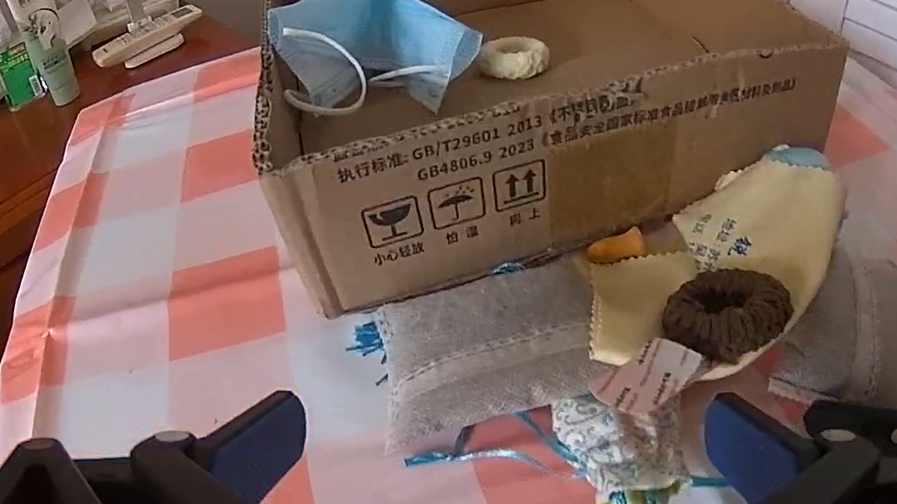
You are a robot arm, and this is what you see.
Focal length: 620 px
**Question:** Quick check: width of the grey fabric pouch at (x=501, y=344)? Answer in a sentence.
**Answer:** The width across the grey fabric pouch at (x=501, y=344) works out to 74 millimeters.

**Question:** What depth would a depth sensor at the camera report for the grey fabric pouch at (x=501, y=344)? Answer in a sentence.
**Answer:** Looking through the camera, the grey fabric pouch at (x=501, y=344) is about 209 millimeters away.

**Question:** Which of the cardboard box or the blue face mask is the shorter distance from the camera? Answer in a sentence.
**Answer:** Of the cardboard box and the blue face mask, the camera is closer to the cardboard box.

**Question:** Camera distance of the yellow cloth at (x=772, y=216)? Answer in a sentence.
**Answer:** The z-distance from the camera to the yellow cloth at (x=772, y=216) is 227 millimeters.

